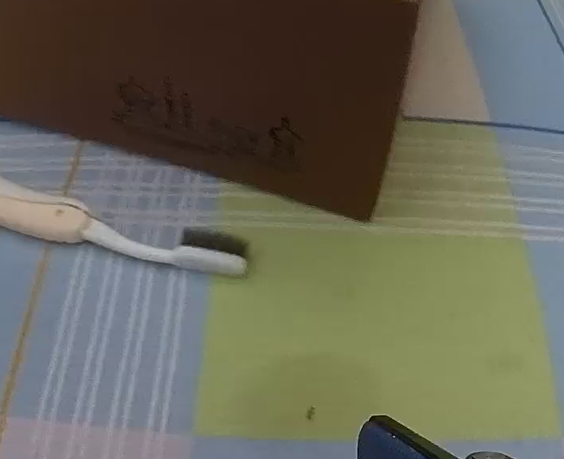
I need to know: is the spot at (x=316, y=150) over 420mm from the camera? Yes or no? no
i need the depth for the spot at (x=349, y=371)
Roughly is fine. ~223mm
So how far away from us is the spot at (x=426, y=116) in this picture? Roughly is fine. ~310mm
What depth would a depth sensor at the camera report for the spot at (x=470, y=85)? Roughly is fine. ~328mm
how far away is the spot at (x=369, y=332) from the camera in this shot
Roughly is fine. ~233mm
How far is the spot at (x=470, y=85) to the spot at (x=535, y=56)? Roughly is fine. ~68mm
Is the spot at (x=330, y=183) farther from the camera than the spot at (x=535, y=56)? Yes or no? no
